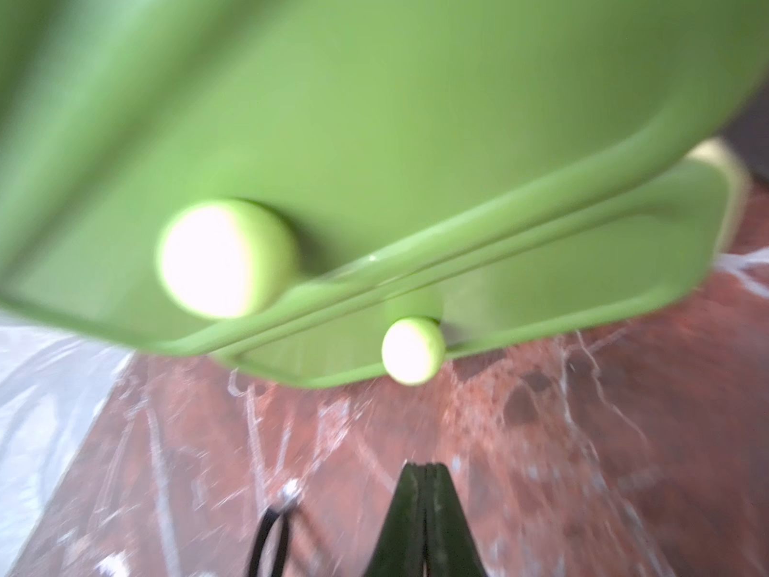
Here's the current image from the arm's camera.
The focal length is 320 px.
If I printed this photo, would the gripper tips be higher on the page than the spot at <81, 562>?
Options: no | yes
yes
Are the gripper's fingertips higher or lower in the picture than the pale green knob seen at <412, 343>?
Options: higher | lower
lower
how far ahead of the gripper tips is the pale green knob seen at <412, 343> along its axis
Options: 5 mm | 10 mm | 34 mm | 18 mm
34 mm
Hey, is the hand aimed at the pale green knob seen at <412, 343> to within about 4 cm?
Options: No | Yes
Yes
